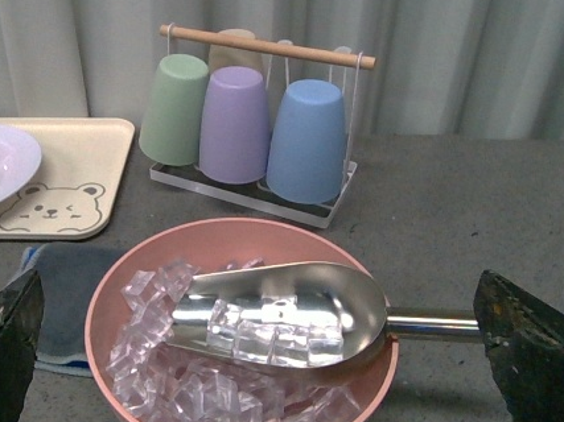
For the fingertips to be even with the pink bowl seen at (x=209, y=244), the arm must advance 263 mm.
For the fingertips to be even with the metal scoop seen at (x=329, y=298), the arm must advance 183 mm.
Relative to the gripper, the metal scoop seen at (x=329, y=298) is on the right.
The left/right gap between the gripper fingers and the pink bowl seen at (x=209, y=244) measures 6 mm left.
